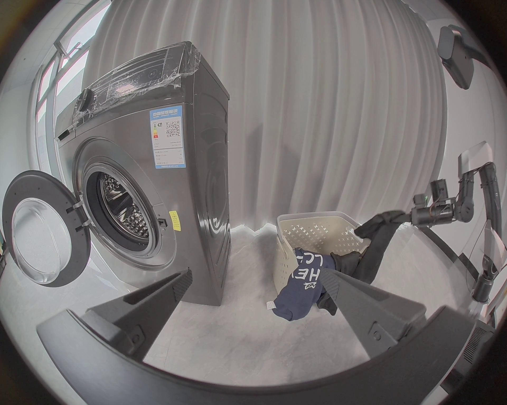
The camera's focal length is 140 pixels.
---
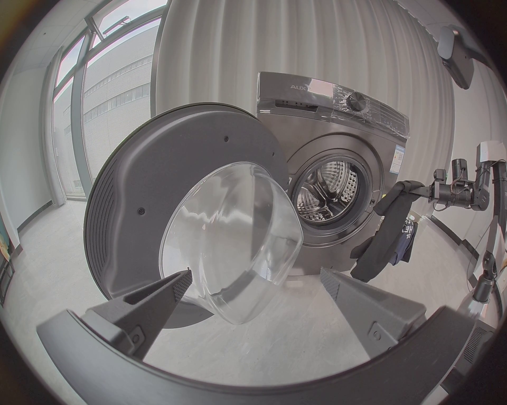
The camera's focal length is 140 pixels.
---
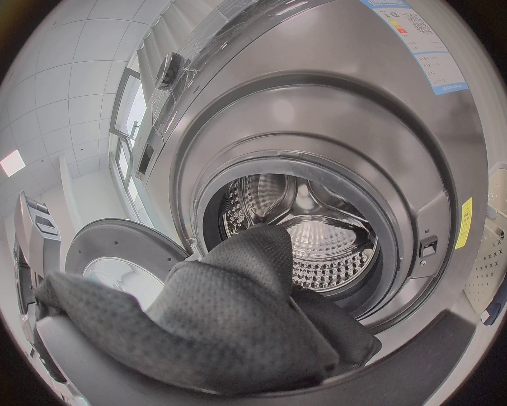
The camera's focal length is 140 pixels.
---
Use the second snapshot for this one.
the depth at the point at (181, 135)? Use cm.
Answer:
About 12.2 cm
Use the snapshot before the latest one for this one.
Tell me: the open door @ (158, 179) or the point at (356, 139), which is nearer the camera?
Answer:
The open door @ (158, 179)
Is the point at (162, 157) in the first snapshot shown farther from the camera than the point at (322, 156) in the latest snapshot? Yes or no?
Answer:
Yes
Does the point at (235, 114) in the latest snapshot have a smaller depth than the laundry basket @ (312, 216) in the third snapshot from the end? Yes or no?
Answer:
Yes
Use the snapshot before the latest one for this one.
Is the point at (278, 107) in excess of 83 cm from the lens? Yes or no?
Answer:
No
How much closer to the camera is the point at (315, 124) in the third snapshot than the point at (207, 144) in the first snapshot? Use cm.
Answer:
21.5 cm
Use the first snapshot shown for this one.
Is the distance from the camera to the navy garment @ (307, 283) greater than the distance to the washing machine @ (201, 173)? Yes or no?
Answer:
Yes
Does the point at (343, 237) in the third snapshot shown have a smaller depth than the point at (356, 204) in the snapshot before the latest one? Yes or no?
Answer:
Yes
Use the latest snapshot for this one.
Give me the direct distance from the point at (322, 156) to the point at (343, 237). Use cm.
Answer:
About 41.8 cm
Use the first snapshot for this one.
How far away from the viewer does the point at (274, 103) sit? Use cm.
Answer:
About 65.1 cm
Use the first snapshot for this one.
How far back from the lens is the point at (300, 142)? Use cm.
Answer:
About 72.5 cm
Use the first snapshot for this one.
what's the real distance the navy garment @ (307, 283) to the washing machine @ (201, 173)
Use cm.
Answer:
About 41.3 cm
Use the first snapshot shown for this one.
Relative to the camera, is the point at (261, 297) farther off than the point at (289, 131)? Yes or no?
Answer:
No
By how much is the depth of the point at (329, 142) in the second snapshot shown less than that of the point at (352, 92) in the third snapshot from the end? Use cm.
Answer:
20.1 cm
